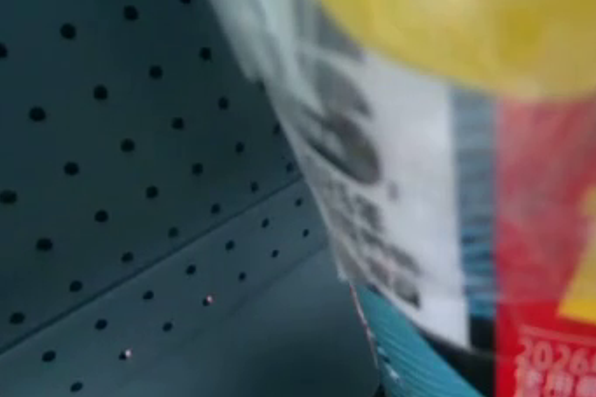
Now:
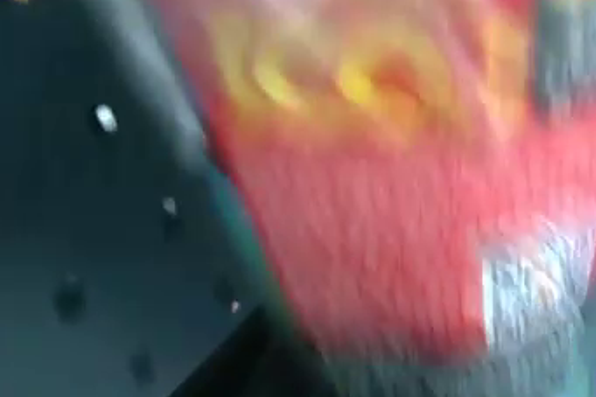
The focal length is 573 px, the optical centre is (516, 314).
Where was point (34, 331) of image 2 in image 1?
[159, 136]
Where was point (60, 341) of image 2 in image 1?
[167, 145]
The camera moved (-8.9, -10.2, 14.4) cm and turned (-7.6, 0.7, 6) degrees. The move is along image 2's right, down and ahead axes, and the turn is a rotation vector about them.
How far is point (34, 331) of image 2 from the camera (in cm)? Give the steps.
Match in image 1: (159, 136)
Lens distortion: too large to triangulate
Depth ≈ 10.5 cm
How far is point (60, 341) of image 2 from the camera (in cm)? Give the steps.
Match in image 1: (167, 145)
Lens distortion: too large to triangulate
Depth ≈ 11.0 cm
